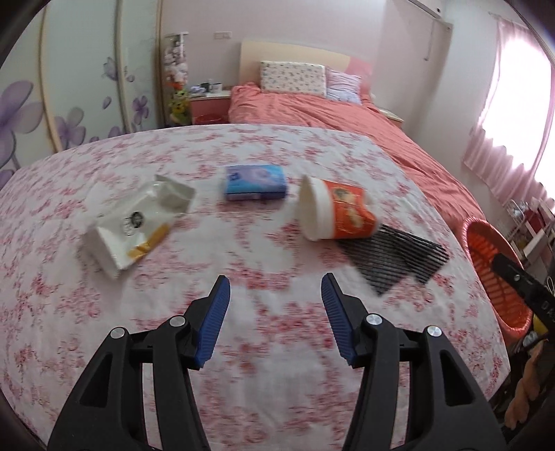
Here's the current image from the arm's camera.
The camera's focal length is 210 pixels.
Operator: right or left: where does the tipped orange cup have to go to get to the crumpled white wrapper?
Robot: left
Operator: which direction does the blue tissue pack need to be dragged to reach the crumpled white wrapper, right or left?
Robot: left
